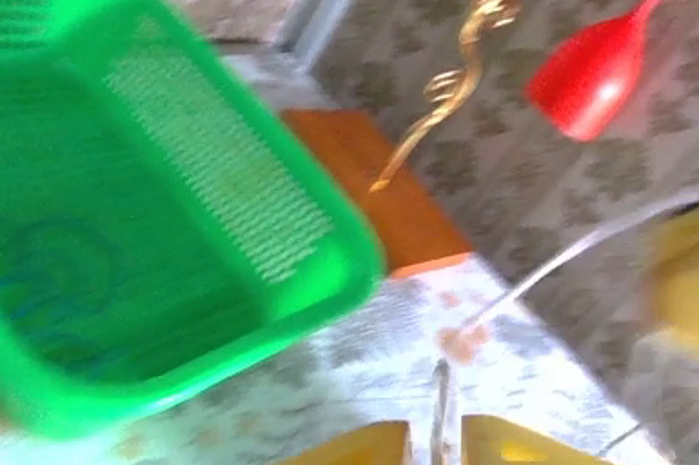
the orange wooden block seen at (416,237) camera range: 687 mm
